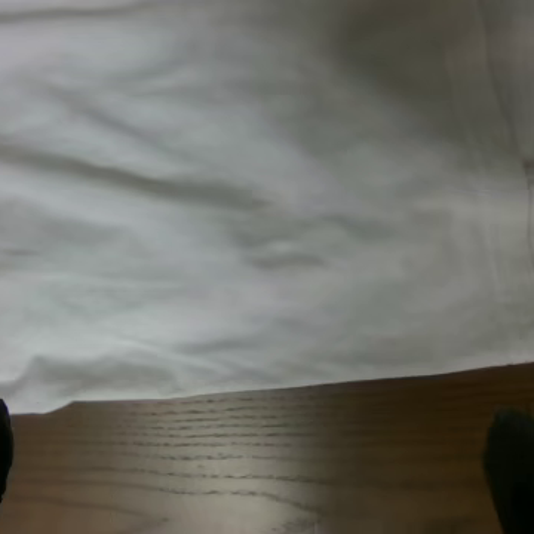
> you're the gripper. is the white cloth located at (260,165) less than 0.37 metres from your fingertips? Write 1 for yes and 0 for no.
1
